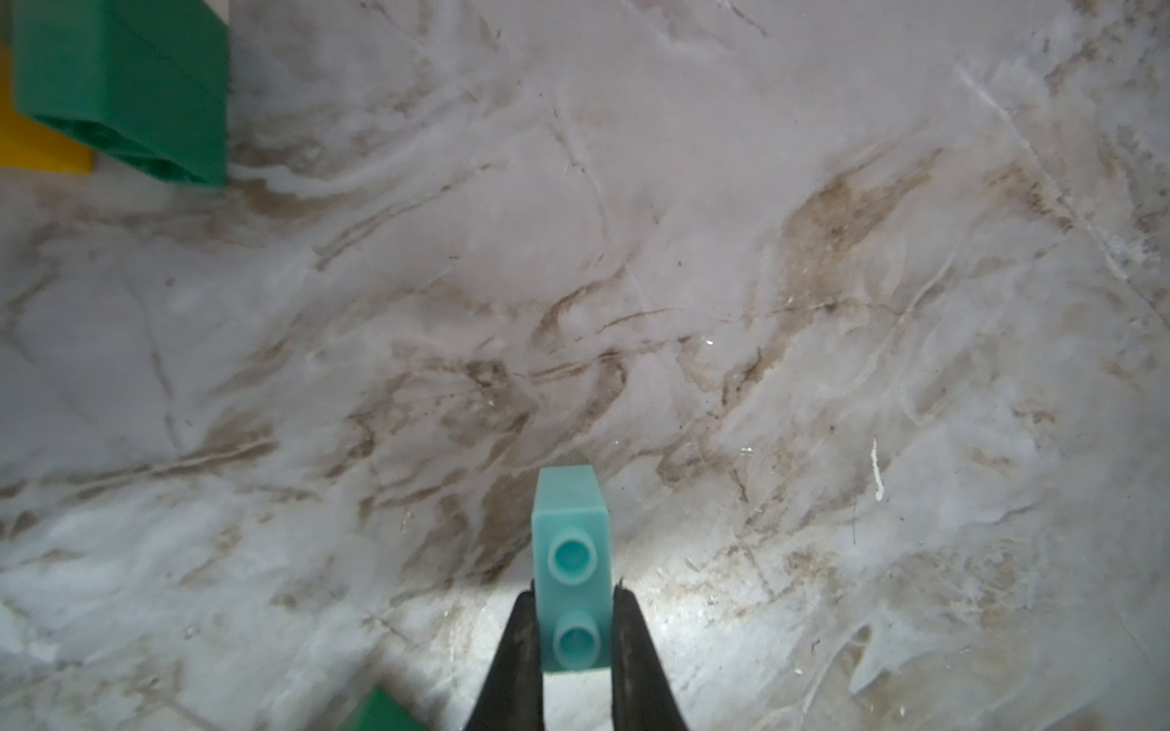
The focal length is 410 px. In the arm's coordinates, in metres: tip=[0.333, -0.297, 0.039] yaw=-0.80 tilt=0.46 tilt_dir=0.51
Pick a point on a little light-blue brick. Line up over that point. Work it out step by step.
Little light-blue brick: pixel (572, 526)
Spot straight below the gripper: (578, 612)
Offset right in the image ≈ -0.002 m
Offset up in the image ≈ 0.023 m
Image right, in the arm's axes = (cos(yaw), sin(yaw)) = (cos(-0.80), sin(-0.80)) = (0.697, -0.717)
Image up, in the arm's axes = (-sin(yaw), cos(yaw)) = (0.717, 0.697)
Move = offset right * image right + offset up * image up = -0.002 * (0.697, -0.717) + 0.023 * (0.717, 0.697) = (0.015, 0.017) m
Target = tip + move = (0.333, -0.297) + (0.015, 0.017) = (0.348, -0.280) m
Length of the move = sqrt(0.015^2 + 0.017^2) = 0.023 m
Lined up already (within 0.02 m)? 0.023 >= 0.02, so no
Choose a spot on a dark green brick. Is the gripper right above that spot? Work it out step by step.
Dark green brick: pixel (128, 82)
Spot straight below the gripper: (578, 612)
Offset right in the image ≈ -0.090 m
Offset up in the image ≈ 0.108 m
Image right, in the arm's axes = (cos(yaw), sin(yaw)) = (cos(-0.80), sin(-0.80)) = (0.697, -0.717)
Image up, in the arm's axes = (-sin(yaw), cos(yaw)) = (0.717, 0.697)
Move = offset right * image right + offset up * image up = -0.090 * (0.697, -0.717) + 0.108 * (0.717, 0.697) = (0.015, 0.140) m
Target = tip + move = (0.333, -0.297) + (0.015, 0.140) = (0.348, -0.157) m
Length of the move = sqrt(0.015^2 + 0.140^2) = 0.141 m
Lined up (within 0.02 m)? 0.141 >= 0.02, so no
